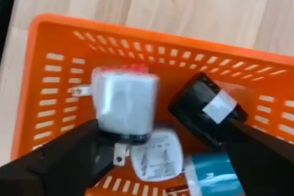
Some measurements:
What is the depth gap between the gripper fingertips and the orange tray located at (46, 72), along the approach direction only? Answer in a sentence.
Along where the gripper points, the separation between its tips and the orange tray located at (46, 72) is 0.023 metres.

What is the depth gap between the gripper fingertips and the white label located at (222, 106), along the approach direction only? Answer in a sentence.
Along where the gripper points, the separation between its tips and the white label located at (222, 106) is 0.016 metres.

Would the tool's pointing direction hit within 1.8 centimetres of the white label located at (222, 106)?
no

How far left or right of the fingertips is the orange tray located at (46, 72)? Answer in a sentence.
Measured left/right from the fingertips, the orange tray located at (46, 72) sits 0.065 metres to the left.

